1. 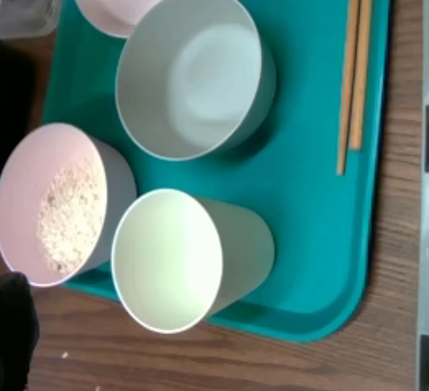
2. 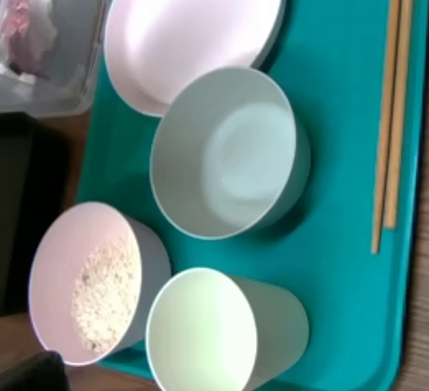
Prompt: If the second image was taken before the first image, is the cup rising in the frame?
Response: Yes

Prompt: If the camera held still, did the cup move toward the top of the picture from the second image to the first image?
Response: Yes

